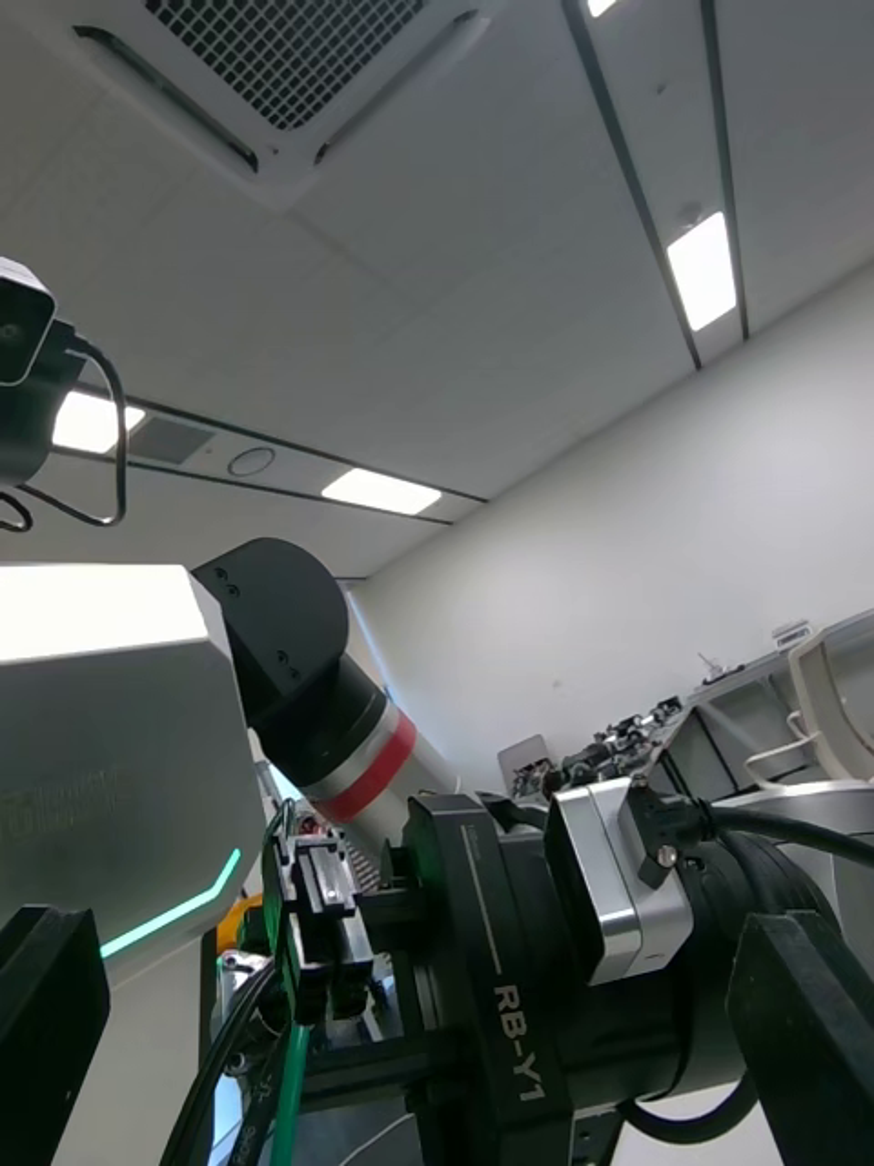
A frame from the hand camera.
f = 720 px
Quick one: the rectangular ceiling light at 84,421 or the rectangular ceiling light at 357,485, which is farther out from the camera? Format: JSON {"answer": "rectangular ceiling light at 357,485"}
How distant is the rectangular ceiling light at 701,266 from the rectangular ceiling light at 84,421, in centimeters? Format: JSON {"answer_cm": 304.1}
